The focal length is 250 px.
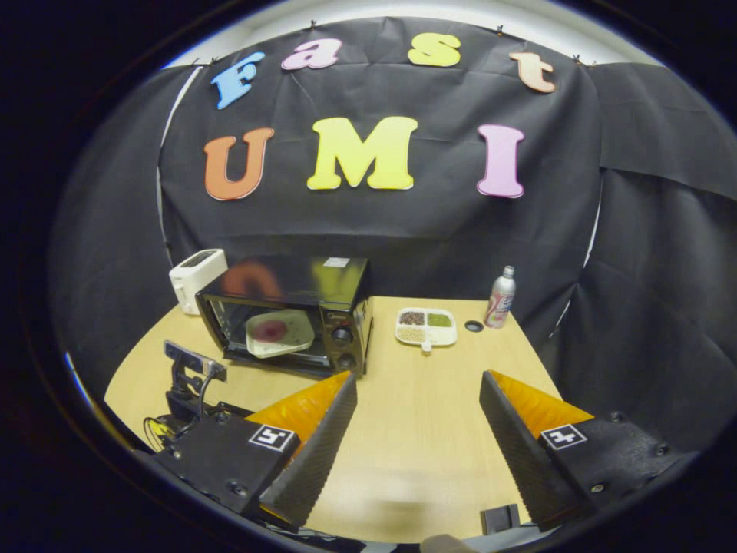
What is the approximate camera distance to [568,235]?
66.1 cm

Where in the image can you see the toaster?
[196, 278]

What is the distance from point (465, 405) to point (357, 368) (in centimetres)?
22.1

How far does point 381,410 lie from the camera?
38.4 centimetres

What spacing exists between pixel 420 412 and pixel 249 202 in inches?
34.28

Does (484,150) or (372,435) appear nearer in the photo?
(372,435)

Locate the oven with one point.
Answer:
[289, 319]

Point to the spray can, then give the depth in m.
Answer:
[501,298], 0.563 m

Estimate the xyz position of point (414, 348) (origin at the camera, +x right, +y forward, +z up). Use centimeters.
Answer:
(10.6, 55.4, -19.3)

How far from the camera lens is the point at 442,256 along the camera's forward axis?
79.1 centimetres

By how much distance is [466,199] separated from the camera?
700 mm

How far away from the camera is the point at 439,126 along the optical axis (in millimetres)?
620

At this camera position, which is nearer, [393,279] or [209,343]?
[209,343]

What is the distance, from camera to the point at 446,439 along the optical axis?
303mm

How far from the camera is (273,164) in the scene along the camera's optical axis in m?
0.703

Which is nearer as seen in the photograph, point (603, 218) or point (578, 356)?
point (603, 218)

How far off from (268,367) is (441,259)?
64.0cm

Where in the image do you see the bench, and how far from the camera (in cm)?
(420, 415), 36.5 cm

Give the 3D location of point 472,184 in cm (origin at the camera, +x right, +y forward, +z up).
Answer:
(31.5, 67.6, 33.4)

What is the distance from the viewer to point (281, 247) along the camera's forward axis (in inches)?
33.26

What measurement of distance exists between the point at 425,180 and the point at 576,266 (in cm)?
69.3
